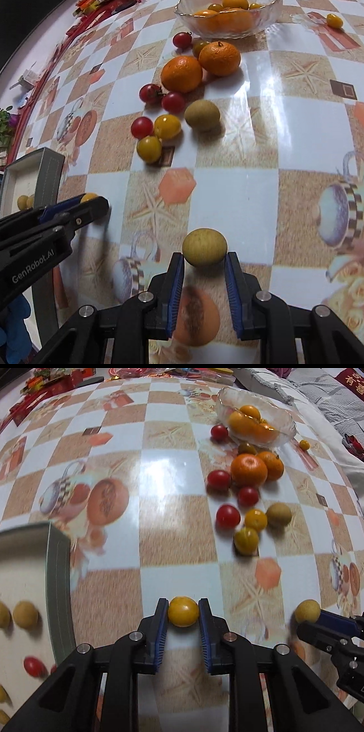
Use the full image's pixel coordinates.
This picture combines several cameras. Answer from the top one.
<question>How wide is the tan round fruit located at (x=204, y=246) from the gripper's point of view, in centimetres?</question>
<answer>2.7 centimetres.</answer>
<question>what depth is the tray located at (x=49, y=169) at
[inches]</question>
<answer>7.6 inches.</answer>
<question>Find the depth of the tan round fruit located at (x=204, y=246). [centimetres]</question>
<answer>11.2 centimetres.</answer>
